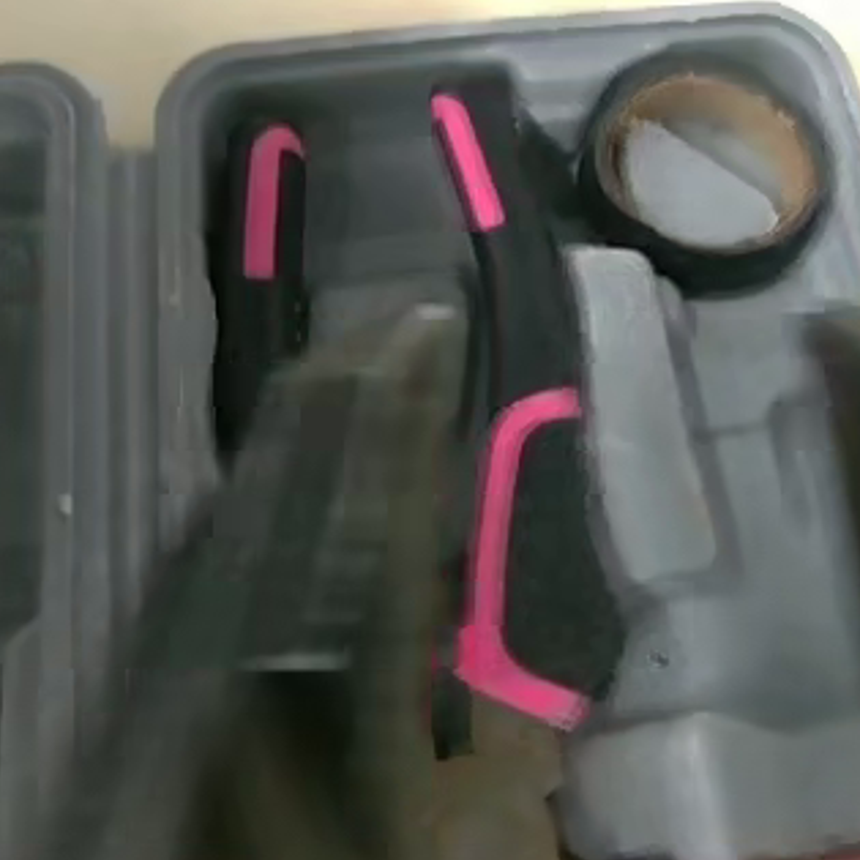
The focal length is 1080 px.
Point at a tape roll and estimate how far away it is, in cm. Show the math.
Location: (711, 91)
Edges: (598, 100), (810, 240)
Apparent span = √((810 - 598)² + (240 - 100)²) = 254 px
Actual span ≈ 4.3 cm
Depth = focal length × actual span / apparent span = 1080 × 4.3 / 254 = 18.3 cm
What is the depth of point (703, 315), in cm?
17.8
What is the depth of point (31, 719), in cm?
14.0
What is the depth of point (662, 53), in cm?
19.2
